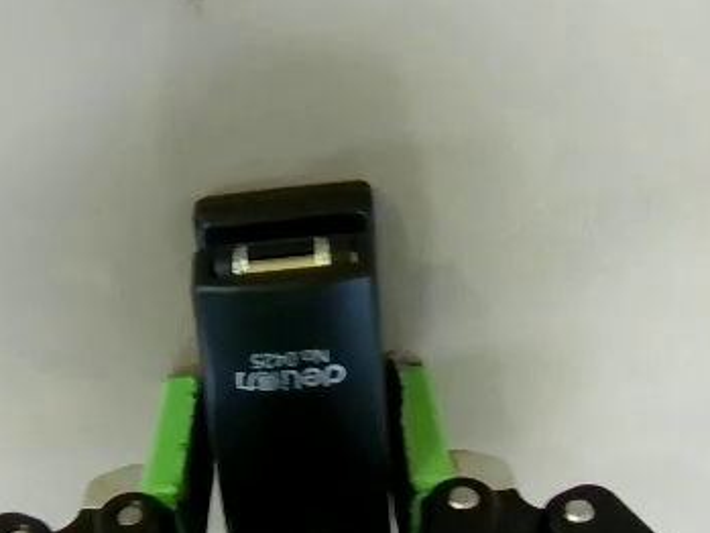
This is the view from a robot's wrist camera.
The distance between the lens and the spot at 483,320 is 153 mm.
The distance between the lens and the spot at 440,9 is 121 mm.
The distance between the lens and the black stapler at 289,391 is 118 mm.
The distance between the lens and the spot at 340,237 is 121 mm.
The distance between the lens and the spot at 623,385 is 167 mm.
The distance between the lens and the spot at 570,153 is 137 mm.
